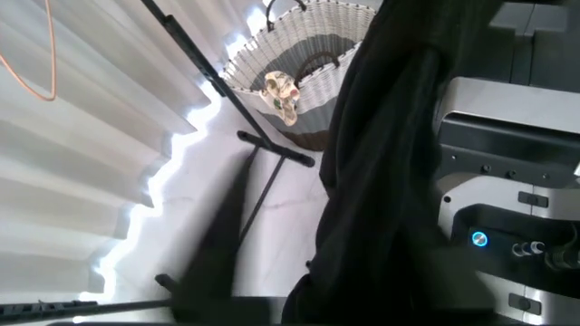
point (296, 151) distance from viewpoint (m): 1.27
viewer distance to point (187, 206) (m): 1.34
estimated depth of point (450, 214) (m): 0.32
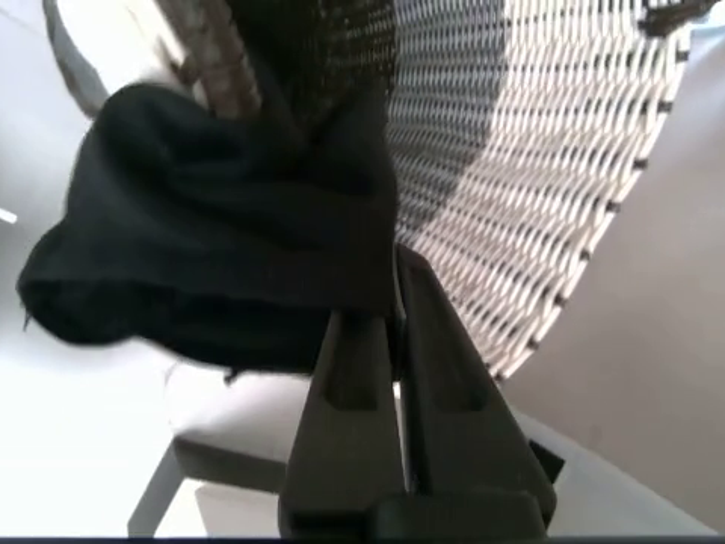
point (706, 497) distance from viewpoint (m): 0.70
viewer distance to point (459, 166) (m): 0.42
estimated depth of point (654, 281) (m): 0.83
